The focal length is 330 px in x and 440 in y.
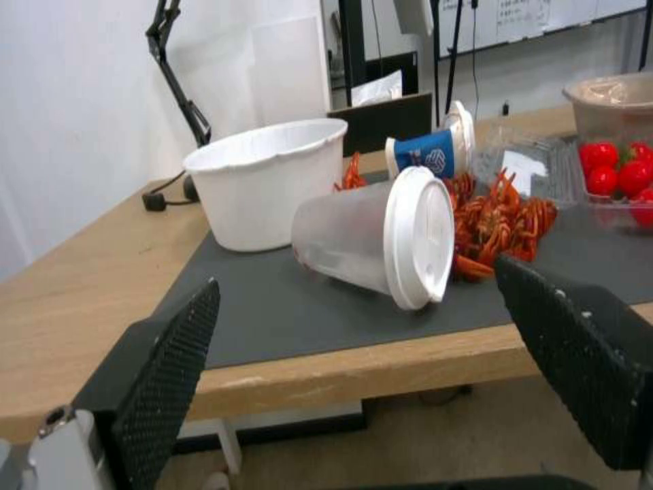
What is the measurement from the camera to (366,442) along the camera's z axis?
1112mm

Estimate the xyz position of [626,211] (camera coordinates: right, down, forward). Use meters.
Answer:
(0.286, -0.026, 0.312)

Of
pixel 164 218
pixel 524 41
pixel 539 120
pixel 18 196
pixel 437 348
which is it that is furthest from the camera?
pixel 524 41

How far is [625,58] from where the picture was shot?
2540 mm

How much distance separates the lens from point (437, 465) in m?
1.012

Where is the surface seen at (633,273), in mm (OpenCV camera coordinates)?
(259, 16, 276)

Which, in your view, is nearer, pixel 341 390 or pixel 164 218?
pixel 341 390

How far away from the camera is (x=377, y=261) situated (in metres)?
0.259

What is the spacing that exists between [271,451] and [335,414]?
0.240 meters

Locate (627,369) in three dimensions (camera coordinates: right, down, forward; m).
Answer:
(0.063, 0.019, 0.068)

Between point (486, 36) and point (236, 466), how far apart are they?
2.572 metres

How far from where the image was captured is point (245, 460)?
112.7 cm

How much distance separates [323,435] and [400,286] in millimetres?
1020

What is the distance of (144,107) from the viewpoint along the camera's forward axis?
0.807 m

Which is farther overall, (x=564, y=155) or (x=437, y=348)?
(x=564, y=155)

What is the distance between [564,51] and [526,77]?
0.297m

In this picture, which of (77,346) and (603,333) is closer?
(603,333)

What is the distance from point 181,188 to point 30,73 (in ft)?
1.448

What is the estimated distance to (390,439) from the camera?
1102mm

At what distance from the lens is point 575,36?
8.163 feet

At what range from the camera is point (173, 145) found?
0.832 metres

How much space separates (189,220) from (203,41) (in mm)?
379

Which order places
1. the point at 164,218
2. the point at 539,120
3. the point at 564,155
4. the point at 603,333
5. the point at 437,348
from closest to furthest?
the point at 603,333, the point at 437,348, the point at 564,155, the point at 164,218, the point at 539,120
